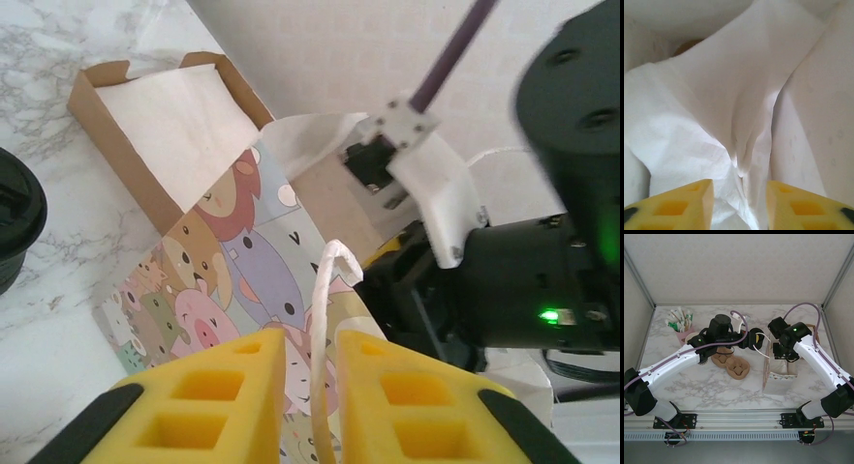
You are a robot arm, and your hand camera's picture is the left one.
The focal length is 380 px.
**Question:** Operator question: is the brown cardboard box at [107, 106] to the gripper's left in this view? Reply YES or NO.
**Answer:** YES

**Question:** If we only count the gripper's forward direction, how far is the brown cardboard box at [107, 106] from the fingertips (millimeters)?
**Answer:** Still 329 millimeters.

